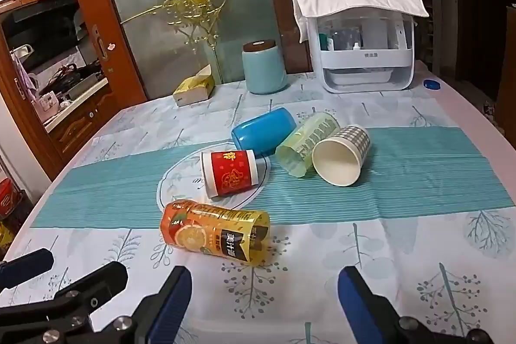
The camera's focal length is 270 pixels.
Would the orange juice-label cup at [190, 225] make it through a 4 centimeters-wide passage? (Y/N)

N

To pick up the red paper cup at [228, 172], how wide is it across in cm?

about 7.3 centimeters

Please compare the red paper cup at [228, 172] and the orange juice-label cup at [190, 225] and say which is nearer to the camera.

the orange juice-label cup

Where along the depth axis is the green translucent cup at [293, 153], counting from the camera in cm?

about 36.3 centimeters

